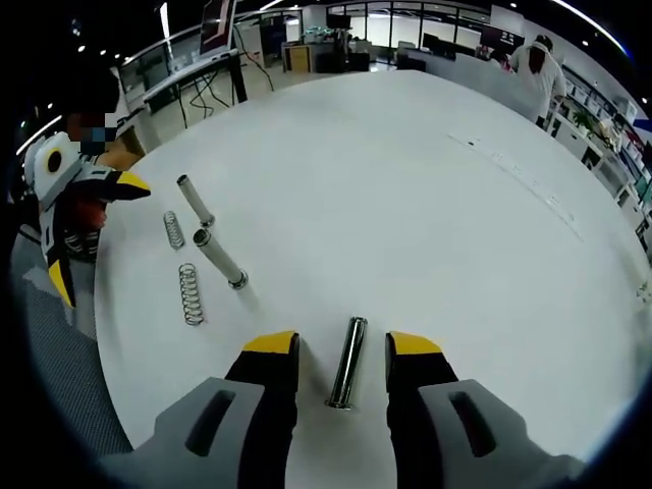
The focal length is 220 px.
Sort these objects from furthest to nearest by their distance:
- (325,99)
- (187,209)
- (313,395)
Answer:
(325,99)
(187,209)
(313,395)

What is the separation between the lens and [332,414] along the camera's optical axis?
0.098m

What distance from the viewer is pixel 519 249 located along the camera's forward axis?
159 millimetres

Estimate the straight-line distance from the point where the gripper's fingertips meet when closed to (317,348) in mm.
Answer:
16

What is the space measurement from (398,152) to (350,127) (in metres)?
0.094

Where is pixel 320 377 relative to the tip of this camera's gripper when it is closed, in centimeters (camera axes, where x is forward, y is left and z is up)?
(-1.3, 1.3, -2.1)

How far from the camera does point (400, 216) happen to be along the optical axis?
0.611 ft

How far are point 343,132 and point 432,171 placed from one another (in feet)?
0.459

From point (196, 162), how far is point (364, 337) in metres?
0.335

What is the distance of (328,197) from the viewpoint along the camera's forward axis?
0.670 feet

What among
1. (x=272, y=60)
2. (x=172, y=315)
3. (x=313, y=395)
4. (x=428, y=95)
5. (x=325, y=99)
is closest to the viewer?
(x=313, y=395)

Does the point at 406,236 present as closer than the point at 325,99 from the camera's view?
Yes

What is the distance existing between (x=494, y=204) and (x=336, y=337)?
220 mm

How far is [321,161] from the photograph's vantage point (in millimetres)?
243

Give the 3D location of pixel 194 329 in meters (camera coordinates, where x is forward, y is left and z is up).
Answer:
(0.129, 0.107, -0.068)

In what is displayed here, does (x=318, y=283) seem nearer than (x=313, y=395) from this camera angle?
No

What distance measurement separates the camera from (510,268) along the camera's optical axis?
147mm

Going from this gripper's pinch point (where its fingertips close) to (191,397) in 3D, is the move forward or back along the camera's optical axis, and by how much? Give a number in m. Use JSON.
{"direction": "back", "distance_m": 0.080}

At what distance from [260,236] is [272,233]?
11mm

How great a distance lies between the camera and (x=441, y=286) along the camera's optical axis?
144 mm

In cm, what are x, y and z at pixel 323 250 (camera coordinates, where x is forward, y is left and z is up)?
(16.8, 0.9, -0.7)

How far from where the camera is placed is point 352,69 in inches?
139.49

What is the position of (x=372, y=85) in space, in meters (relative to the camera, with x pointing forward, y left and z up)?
(0.479, -0.105, 0.433)

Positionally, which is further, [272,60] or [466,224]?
[272,60]

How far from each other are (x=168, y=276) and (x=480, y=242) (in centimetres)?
29.1

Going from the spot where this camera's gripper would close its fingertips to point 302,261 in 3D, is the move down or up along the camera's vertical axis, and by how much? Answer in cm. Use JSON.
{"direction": "up", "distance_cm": 4.6}

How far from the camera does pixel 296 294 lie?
5.77 inches
